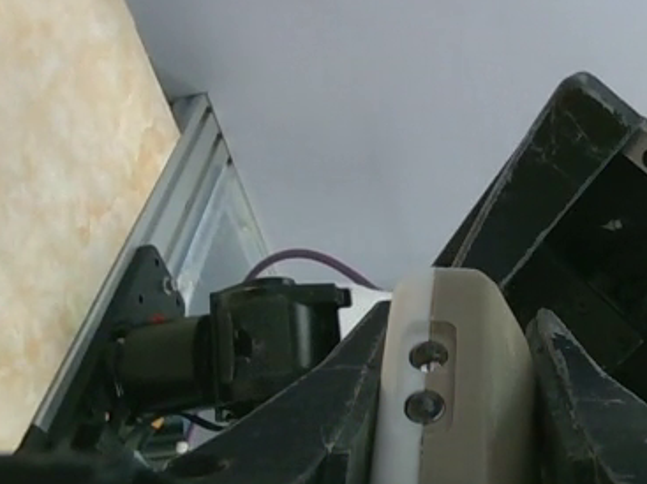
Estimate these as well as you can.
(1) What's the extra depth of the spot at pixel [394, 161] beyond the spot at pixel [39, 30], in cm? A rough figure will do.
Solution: 26 centimeters
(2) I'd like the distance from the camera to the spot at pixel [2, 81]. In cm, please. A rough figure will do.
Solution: 47 centimeters
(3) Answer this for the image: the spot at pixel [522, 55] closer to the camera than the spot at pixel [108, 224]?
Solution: no
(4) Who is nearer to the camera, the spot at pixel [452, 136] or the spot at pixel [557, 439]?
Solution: the spot at pixel [557, 439]
